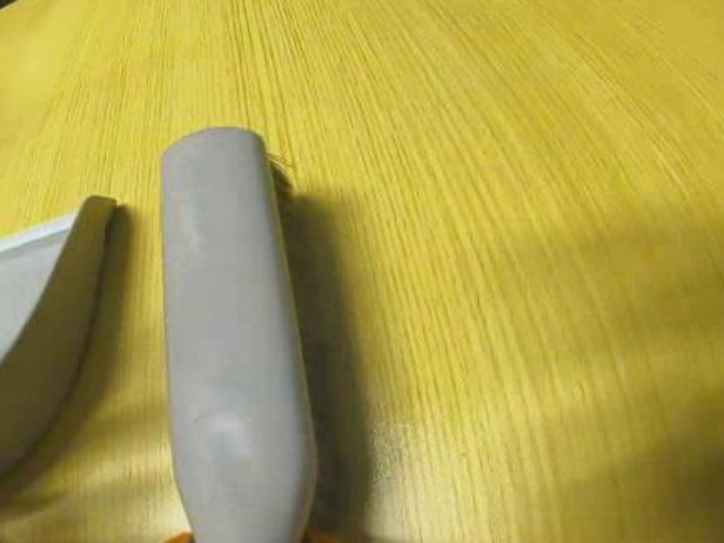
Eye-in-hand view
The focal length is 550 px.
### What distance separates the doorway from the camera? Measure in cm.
not in this picture

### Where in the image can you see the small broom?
(235, 378)

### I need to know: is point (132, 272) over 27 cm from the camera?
no

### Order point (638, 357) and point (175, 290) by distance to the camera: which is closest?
point (175, 290)

